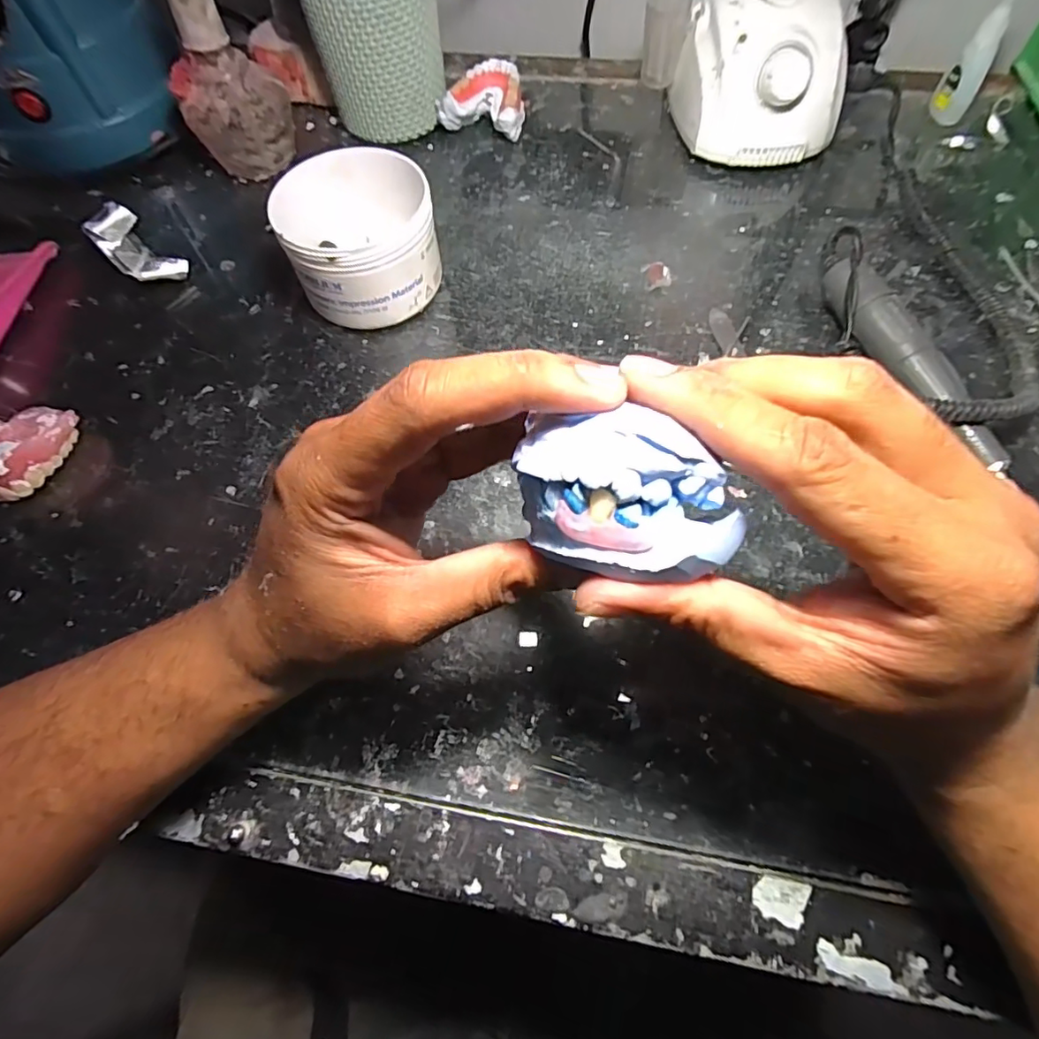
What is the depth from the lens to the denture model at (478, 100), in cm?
43.6
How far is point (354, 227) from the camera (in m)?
0.308
